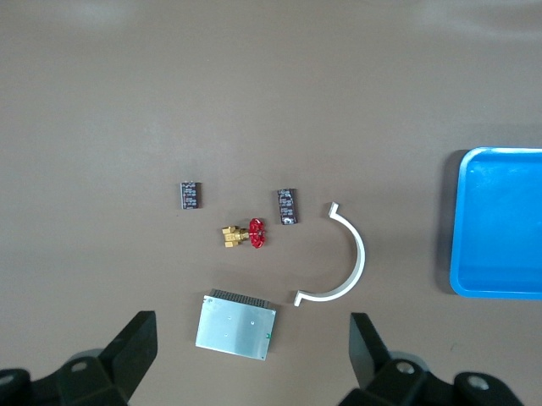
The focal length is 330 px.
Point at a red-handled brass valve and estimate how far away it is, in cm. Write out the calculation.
Position in the image: (234, 234)
Opposite edges: (223, 233), (264, 233)
Span in pixels = 264 - 223 = 41 px
True span ≈ 7.3 cm
Distance = focal length · true span / span in pixels = 330 · 7.3 / 41 = 58.8 cm
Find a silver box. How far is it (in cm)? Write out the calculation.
Position in the image: (235, 321)
Opposite edges: (200, 316), (271, 331)
Span in pixels = √((271 - 200)² + (331 - 316)²) = 73 px
True span ≈ 12.7 cm
Distance = focal length · true span / span in pixels = 330 · 12.7 / 73 = 57.4 cm
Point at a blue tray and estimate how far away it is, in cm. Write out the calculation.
Position in the image: (497, 230)
Opposite edges: (495, 147), (495, 297)
Span in pixels = 297 - 147 = 150 px
True span ≈ 26.1 cm
Distance = focal length · true span / span in pixels = 330 · 26.1 / 150 = 57.4 cm
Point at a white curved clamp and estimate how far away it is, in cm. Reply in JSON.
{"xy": [343, 289], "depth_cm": 58.3}
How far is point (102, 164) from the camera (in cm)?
58.9
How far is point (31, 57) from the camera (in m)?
0.57
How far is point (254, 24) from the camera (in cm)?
56.0
